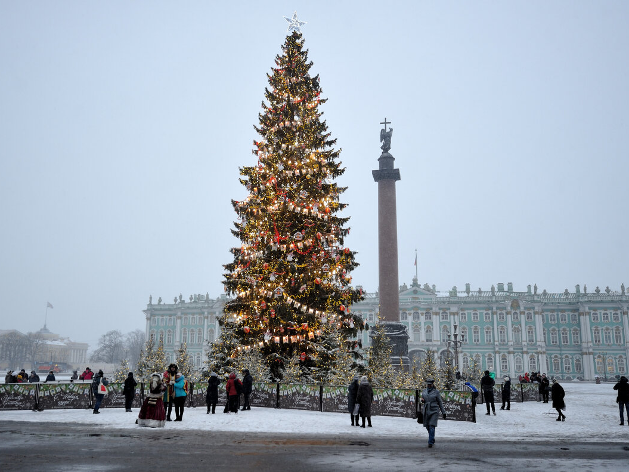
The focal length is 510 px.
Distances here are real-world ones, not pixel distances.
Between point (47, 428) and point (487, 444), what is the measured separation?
10589 mm

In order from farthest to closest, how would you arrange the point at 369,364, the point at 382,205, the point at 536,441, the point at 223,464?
1. the point at 382,205
2. the point at 369,364
3. the point at 536,441
4. the point at 223,464

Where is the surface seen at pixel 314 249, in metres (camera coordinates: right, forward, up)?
(0.00, 20.47, -0.52)

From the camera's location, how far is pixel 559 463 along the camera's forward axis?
8.91 m

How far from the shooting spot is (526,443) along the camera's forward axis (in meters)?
11.7

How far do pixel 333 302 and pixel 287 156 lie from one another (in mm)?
6307

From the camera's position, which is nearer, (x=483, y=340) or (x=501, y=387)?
(x=501, y=387)

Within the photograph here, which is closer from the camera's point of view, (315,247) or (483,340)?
(315,247)

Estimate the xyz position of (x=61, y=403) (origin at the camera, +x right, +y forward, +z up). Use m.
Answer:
(-8.21, 16.84, -5.43)

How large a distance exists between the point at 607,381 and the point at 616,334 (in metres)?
11.5

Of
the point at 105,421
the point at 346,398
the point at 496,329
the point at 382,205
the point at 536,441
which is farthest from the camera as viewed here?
the point at 496,329

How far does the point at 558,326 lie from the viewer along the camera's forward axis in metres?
74.5

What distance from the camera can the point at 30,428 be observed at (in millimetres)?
12779

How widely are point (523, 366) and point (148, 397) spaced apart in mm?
70496

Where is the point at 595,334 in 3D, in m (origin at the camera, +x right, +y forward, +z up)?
(40.22, 72.59, -14.05)

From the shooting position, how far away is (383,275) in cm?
3248

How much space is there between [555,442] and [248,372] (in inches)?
366

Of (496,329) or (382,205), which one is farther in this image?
(496,329)

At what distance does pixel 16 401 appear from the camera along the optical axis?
1630 cm

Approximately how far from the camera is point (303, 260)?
2045 centimetres

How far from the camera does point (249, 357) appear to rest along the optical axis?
1912cm

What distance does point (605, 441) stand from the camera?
480 inches

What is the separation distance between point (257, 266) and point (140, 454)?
11.4 m
